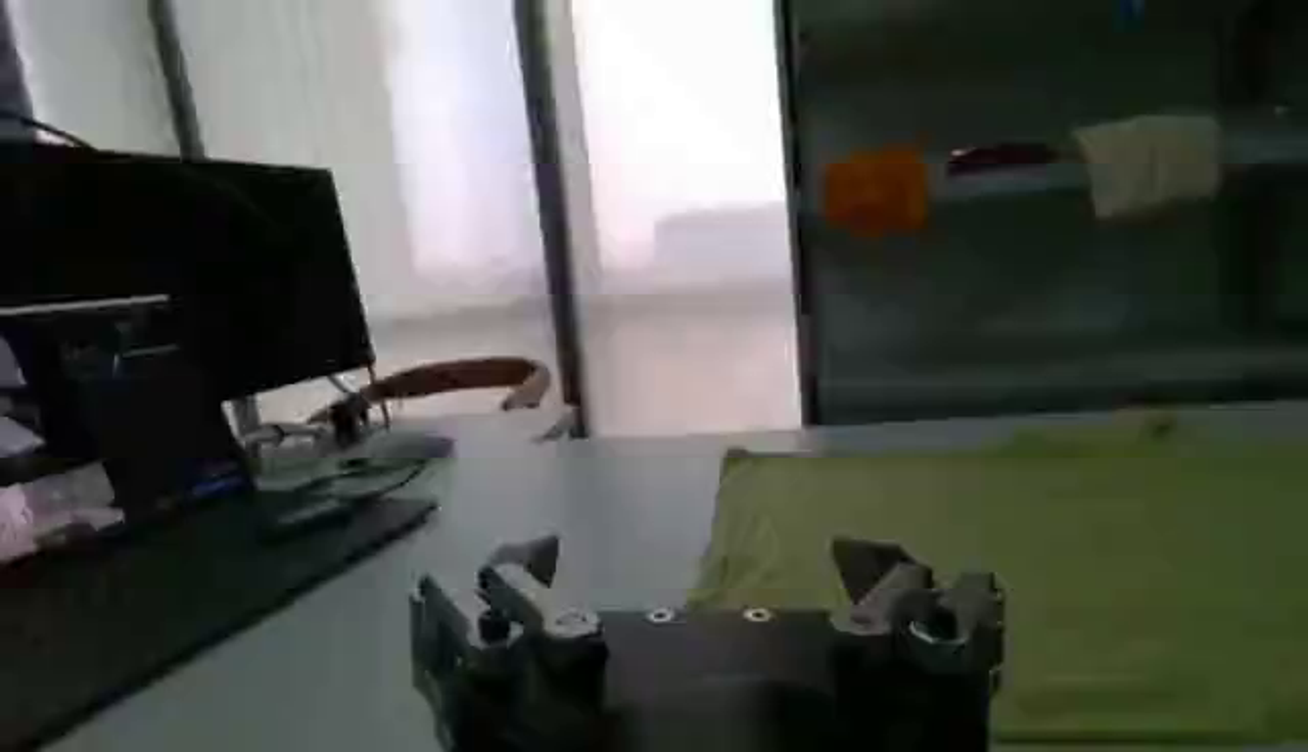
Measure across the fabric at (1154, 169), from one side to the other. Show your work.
Real span ≈ 15.5 cm
Opposite edges: (1144, 116), (1161, 206)
Span in the image = √((1161 - 1144)² + (206 - 116)²) = 92 px
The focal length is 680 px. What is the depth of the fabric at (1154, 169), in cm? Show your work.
Distance from the camera = focal length · real span / span in the image = 680 · 15.5 / 92 = 114.6 cm
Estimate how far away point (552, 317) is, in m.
2.018
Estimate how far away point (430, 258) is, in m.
2.090
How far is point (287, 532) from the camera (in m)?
0.570
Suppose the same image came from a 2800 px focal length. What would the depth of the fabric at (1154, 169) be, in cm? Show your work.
Distance from the camera = focal length · real span / span in the image = 2800 · 15.5 / 92 = 471.7 cm
